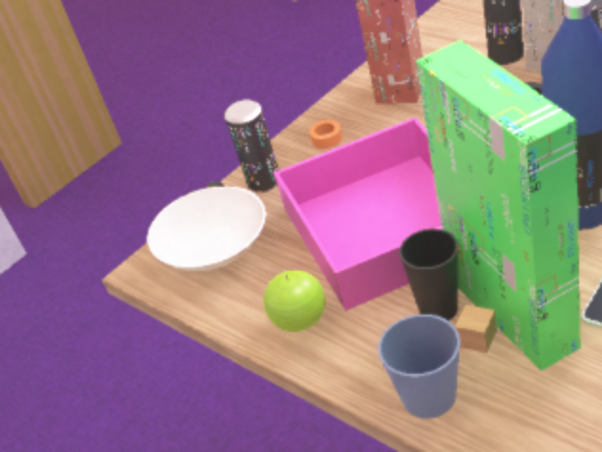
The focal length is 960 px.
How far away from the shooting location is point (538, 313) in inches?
40.71

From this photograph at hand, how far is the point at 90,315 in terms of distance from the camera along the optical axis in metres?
2.667

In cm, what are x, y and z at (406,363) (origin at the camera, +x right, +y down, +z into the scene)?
(12.2, 15.9, 110.7)

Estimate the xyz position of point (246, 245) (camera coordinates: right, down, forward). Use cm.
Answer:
(-7.3, 2.6, 132.0)

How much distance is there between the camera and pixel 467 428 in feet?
3.476

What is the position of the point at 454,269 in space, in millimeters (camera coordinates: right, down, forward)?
(182, 52, 1135)

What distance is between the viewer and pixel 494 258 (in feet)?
3.529

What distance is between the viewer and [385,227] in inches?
52.87

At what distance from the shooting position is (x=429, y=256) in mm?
1188

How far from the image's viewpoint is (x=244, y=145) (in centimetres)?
141.0

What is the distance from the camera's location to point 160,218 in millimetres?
1412

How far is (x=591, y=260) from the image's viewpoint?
3.981ft
